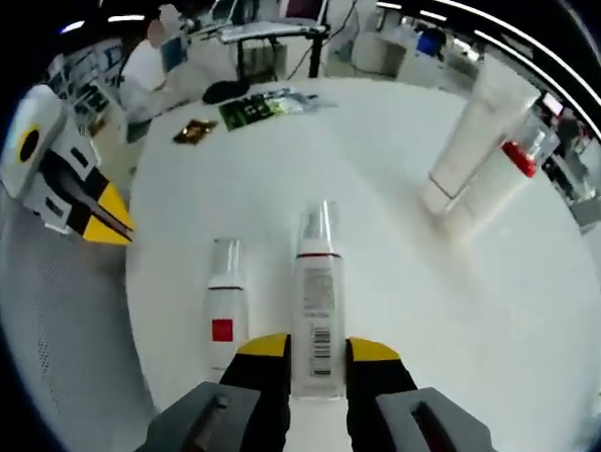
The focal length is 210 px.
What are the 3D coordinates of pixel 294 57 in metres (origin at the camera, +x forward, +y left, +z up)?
(1.359, 0.089, 1.391)

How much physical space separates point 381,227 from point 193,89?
4.996 feet

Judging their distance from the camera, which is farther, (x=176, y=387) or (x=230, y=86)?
(x=230, y=86)

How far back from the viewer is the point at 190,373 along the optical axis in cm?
12.3

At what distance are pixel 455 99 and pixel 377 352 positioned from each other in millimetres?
868

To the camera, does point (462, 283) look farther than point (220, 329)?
Yes

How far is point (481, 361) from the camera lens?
0.394 feet

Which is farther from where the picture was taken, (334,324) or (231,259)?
(231,259)

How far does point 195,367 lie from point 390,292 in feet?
0.574

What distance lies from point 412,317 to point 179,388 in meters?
0.207

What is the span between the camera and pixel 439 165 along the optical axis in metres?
0.186

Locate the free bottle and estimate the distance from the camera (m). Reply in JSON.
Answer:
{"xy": [224, 299], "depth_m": 0.130}

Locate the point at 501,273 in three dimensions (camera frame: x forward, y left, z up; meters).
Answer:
(0.172, -0.247, -0.055)

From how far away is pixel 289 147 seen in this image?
265mm

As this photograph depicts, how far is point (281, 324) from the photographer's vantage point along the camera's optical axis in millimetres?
151

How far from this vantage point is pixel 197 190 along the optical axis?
22.2 centimetres

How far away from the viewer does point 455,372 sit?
119mm

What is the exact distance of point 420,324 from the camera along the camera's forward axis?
0.149 m
